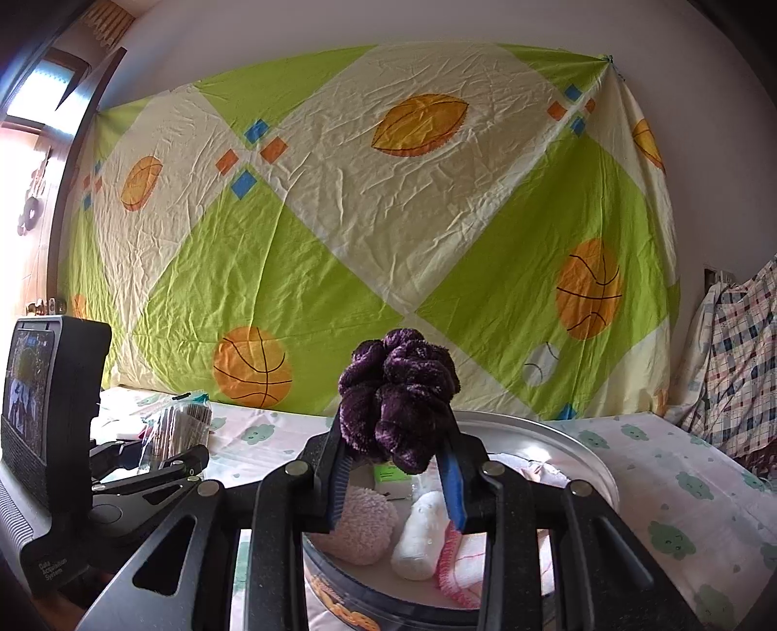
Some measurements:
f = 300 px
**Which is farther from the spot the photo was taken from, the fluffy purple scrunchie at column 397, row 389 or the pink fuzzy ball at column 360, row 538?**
The more distant is the pink fuzzy ball.

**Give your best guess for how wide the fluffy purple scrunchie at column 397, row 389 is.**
My estimate is 45 millimetres.

